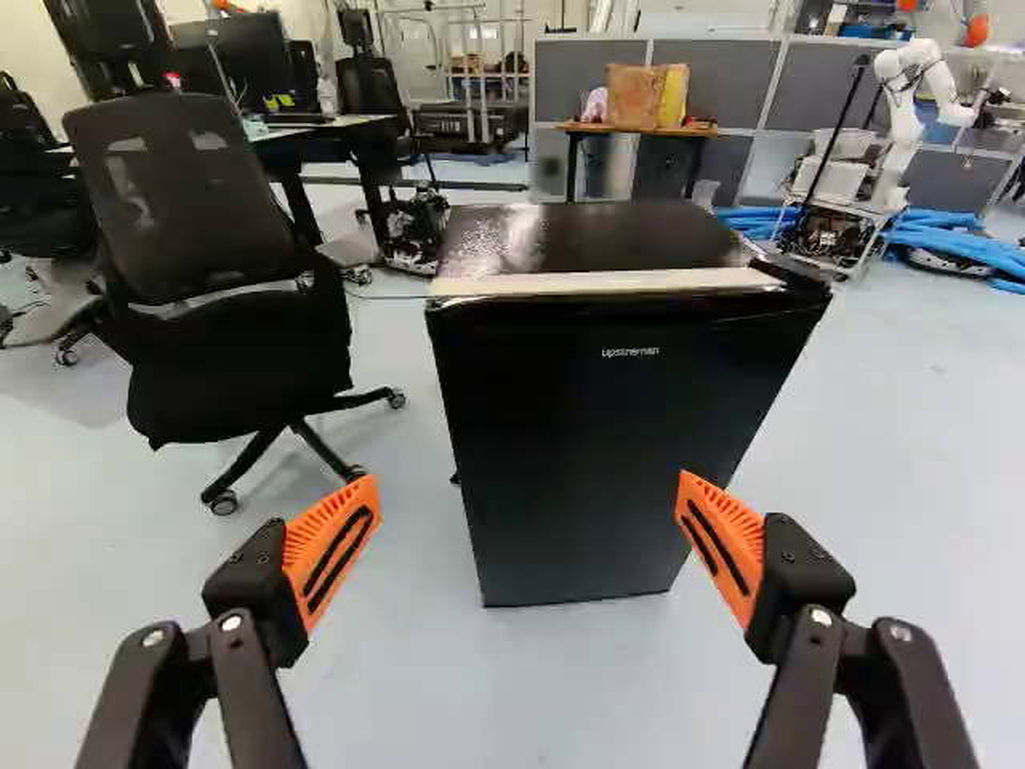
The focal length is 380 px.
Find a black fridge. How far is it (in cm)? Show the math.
Location: (601, 434)
Edge pixels: (443, 409), (780, 388)
Apparent span = √((780 - 443)² + (409 - 388)²) = 338 px
True span ≈ 45.2 cm
Distance from the camera = focal length × true span / apparent span = 380 × 45.2 / 338 = 50.8 cm
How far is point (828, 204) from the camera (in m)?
2.146
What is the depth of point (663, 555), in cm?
79.3
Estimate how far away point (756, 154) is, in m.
2.731
